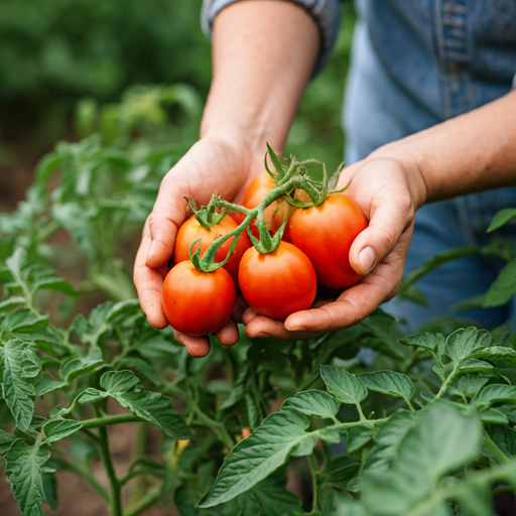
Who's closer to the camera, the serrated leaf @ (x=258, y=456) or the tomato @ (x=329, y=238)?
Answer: The serrated leaf.
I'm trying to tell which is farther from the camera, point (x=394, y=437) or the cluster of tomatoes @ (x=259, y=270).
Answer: The cluster of tomatoes @ (x=259, y=270).
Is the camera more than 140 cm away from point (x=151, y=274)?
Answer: Nope.
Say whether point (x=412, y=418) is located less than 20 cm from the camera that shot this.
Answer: Nope.
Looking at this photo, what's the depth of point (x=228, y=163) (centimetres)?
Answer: 67.4 cm.
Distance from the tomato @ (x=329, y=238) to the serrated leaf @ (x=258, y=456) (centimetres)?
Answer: 17.6 cm.
